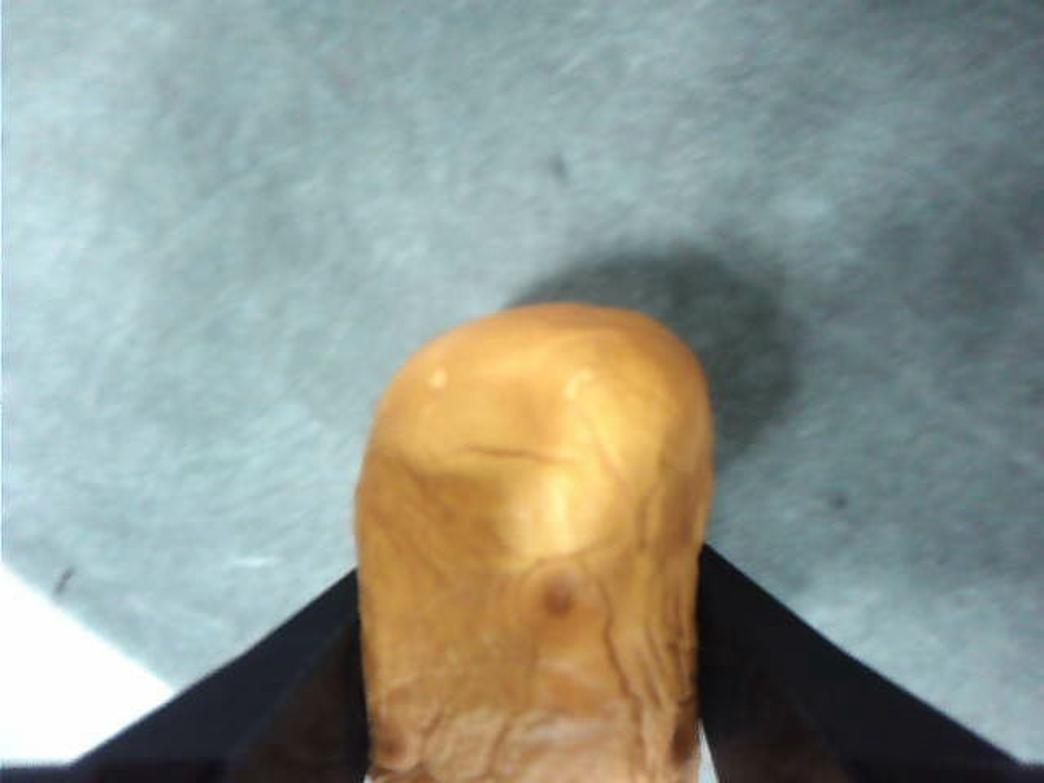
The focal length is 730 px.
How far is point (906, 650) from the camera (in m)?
0.126
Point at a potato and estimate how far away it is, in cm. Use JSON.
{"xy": [539, 540], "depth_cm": 8.0}
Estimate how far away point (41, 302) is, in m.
0.149
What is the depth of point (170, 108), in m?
0.133
